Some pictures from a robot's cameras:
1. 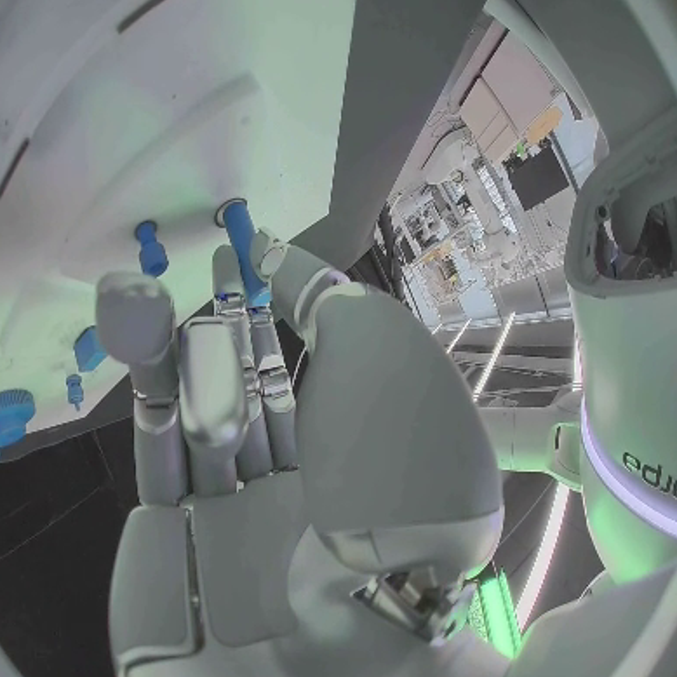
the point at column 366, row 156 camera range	19 centimeters
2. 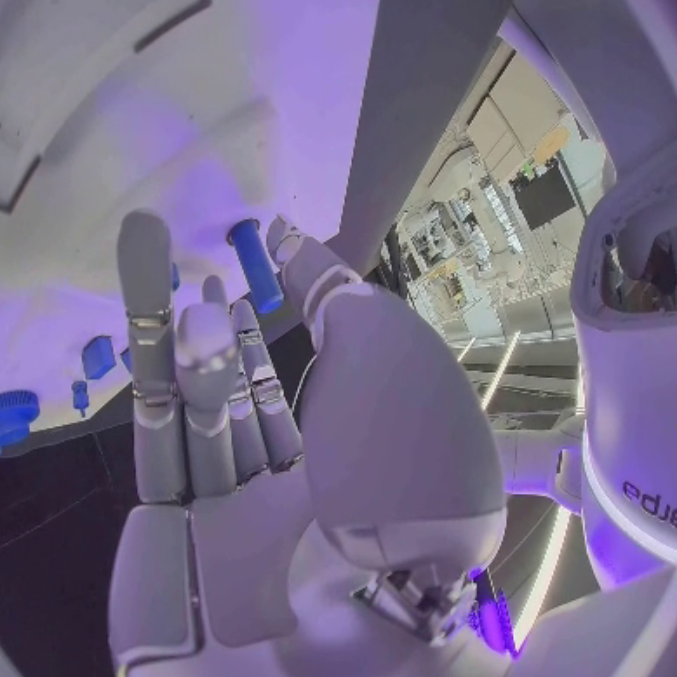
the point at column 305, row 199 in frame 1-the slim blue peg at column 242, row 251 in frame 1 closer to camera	The slim blue peg at column 242, row 251 in frame 1
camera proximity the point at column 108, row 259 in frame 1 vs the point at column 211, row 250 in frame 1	The point at column 108, row 259 in frame 1
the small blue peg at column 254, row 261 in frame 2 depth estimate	12 centimeters
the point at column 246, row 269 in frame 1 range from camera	12 centimeters
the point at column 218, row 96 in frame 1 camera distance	6 centimeters
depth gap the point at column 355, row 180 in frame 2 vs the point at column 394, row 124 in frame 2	4 centimeters
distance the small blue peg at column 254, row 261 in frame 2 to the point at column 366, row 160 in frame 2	11 centimeters
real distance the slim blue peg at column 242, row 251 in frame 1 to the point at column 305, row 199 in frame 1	9 centimeters
